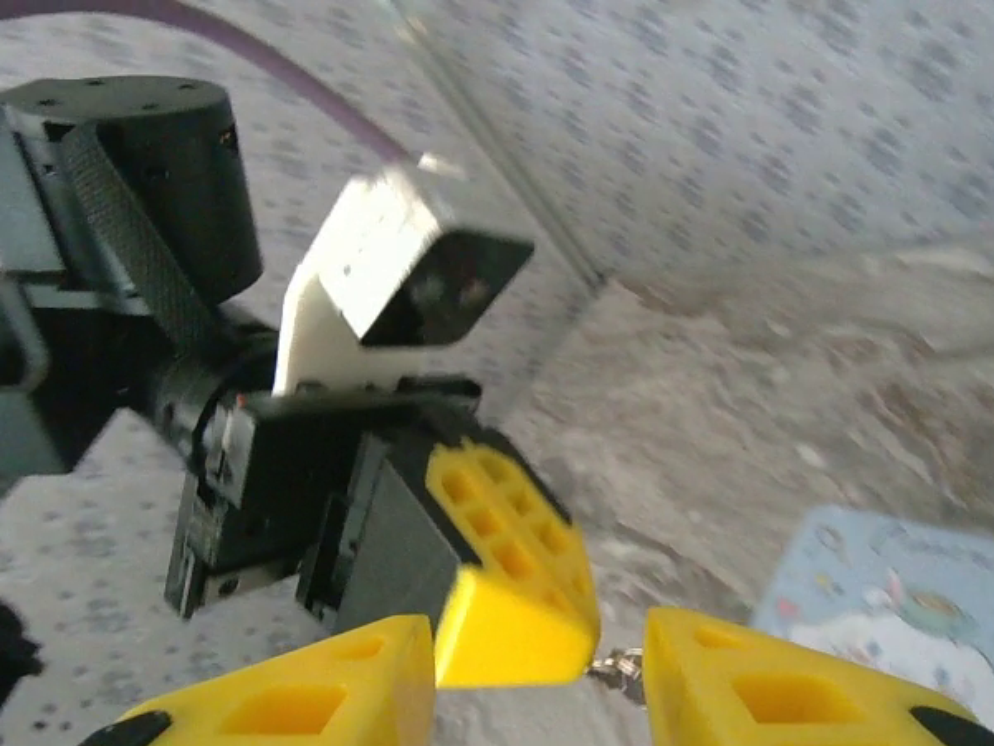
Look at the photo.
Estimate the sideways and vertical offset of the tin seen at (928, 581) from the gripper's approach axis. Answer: Right by 0.22 m, down by 0.18 m
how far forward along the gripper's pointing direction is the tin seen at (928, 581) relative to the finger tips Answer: About 0.21 m
